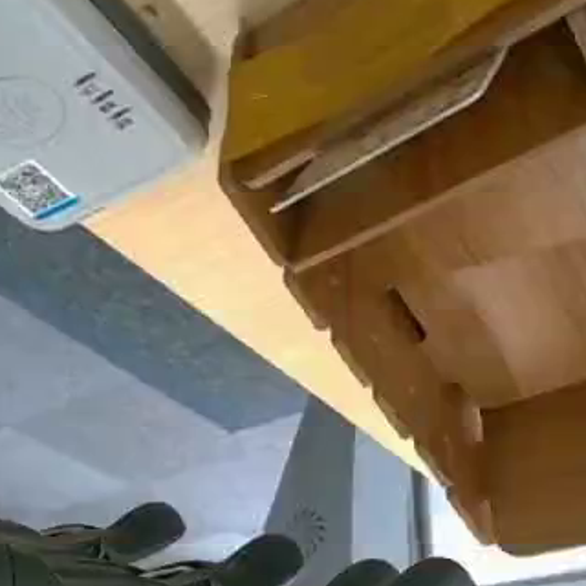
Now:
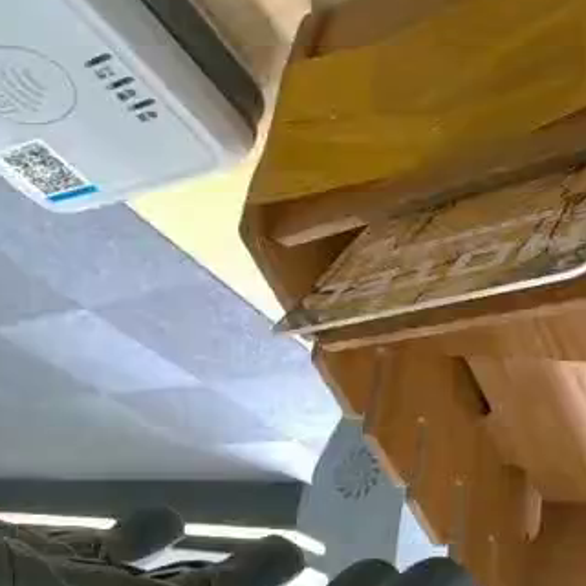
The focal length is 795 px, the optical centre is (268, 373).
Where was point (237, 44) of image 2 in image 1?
[185, 64]
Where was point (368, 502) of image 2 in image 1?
[326, 550]
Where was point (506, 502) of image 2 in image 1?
[452, 412]
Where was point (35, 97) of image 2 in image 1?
[31, 121]
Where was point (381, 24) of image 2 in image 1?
[297, 28]
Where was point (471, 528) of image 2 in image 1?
[430, 431]
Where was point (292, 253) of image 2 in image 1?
[258, 193]
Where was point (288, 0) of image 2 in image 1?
[218, 28]
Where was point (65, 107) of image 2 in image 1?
[55, 125]
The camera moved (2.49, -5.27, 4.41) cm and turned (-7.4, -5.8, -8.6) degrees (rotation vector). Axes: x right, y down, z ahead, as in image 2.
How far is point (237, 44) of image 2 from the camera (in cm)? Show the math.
Match in image 1: (185, 64)
Lens distortion: small
With the camera's turn undone = (185, 64) rotated by (7.4, 5.8, 8.6) degrees = (321, -63)
Parallax in y = -63 - 44 = -107 px
Pixels from centre = -63 - 373 = -436 px
Depth = (focal length * move down - pixels from centre * move ahead) / parallax = (795 * (-5.27) - (-436) * 4.41) / (-107) = (-4189.65 - (-1922.76)) / (-107) = -2266.89 / (-107) = 21.2 cm
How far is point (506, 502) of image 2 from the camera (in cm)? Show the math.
Match in image 1: (452, 412)
Lens distortion: small
With the camera's turn undone = (452, 412) rotated by (7.4, 5.8, 8.6) degrees = (538, 343)
Parallax in y = 343 - 502 = -159 px
Pixels from centre = 343 - 373 = -30 px
Depth = (focal length * move down - pixels from centre * move ahead) / parallax = (795 * (-5.27) - (-30) * 4.41) / (-159) = (-4189.65 - (-132.3)) / (-159) = -4057.35 / (-159) = 25.5 cm
